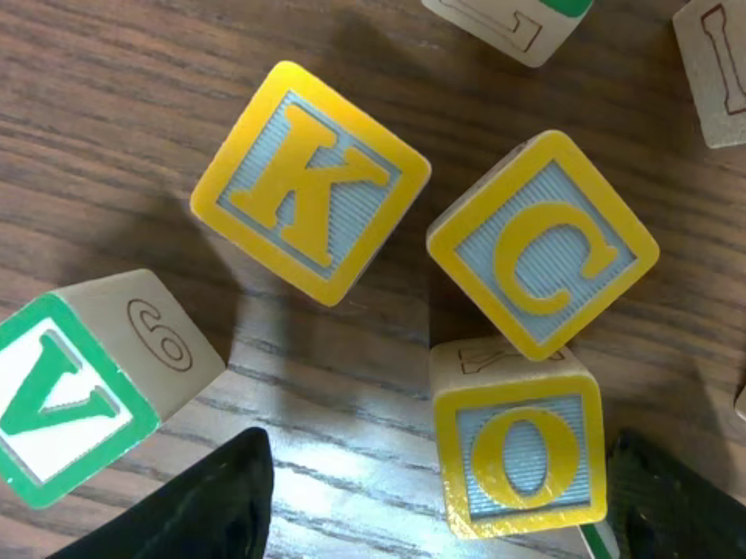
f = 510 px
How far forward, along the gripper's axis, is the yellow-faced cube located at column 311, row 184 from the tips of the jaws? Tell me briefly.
Approx. 1.0 cm.

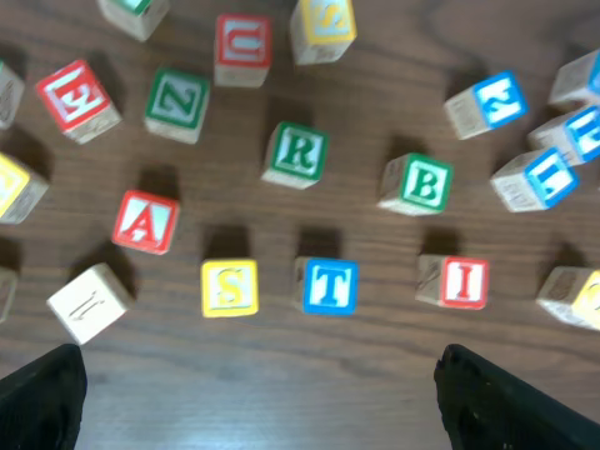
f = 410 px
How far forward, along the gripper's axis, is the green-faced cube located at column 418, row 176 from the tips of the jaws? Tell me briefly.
Approx. 15.9 cm.

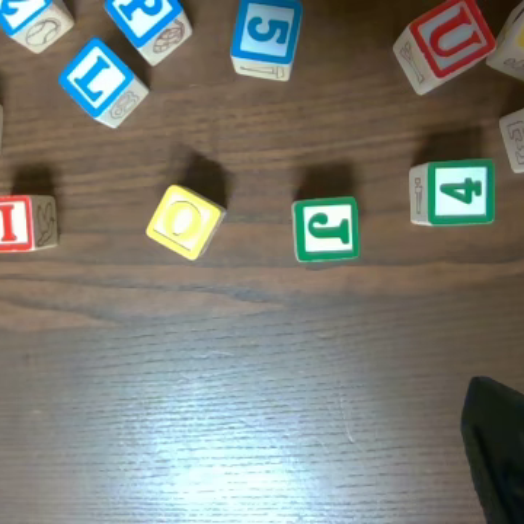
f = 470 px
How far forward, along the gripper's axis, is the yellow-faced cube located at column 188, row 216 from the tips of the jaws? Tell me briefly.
Approx. 15.5 cm.

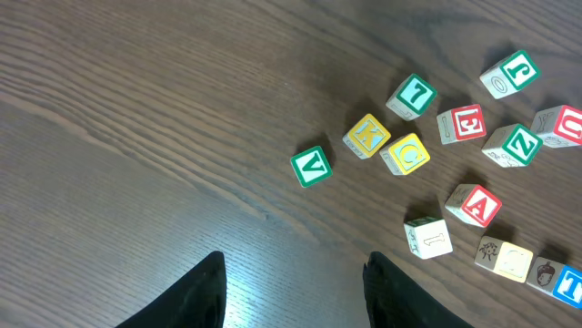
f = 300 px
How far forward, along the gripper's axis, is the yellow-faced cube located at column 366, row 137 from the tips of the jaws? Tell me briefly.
Approx. 18.4 cm.

